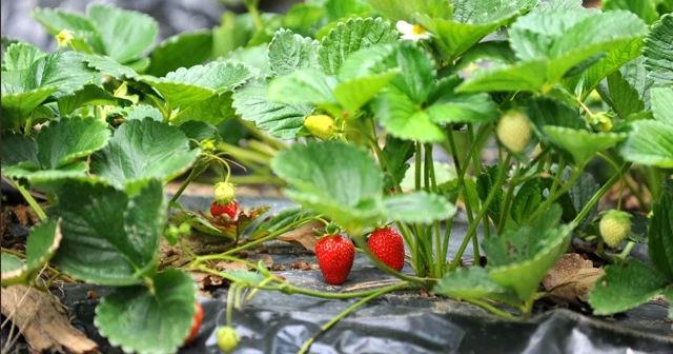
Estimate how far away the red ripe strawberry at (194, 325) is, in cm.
139.8
